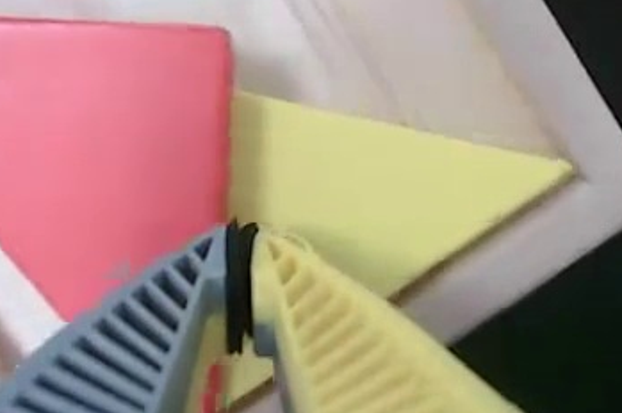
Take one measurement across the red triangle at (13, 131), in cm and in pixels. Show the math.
Physical size ≈ 4.0 cm
Edges: (8, 256), (19, 19)
Size in the image = √((19 - 8)² + (256 - 19)²) = 237 px
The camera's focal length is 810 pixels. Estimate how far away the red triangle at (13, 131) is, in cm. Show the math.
Distance = focal length · physical size / size in the image = 810 · 4.0 / 237 = 13.7 cm
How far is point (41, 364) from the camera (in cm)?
9.3
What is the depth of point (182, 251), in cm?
11.6
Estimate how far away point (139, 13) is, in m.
0.142
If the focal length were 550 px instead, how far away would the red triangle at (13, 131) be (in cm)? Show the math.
Distance = focal length · physical size / size in the image = 550 · 4.0 / 237 = 9.3 cm
